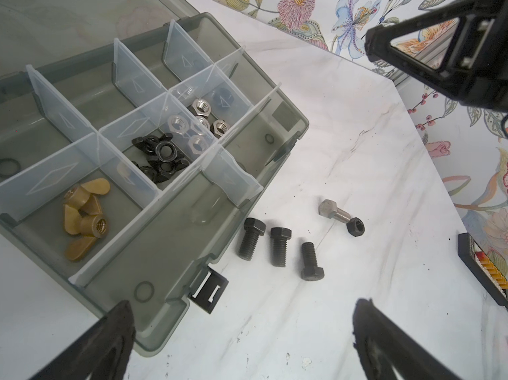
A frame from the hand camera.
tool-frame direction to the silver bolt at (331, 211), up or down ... down
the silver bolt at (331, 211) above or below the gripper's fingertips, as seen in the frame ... above
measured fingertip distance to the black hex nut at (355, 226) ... 29 centimeters
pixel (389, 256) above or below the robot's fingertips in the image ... above
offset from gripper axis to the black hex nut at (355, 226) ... right by 17 centimeters / down by 11 centimeters
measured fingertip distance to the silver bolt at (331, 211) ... 25 centimeters
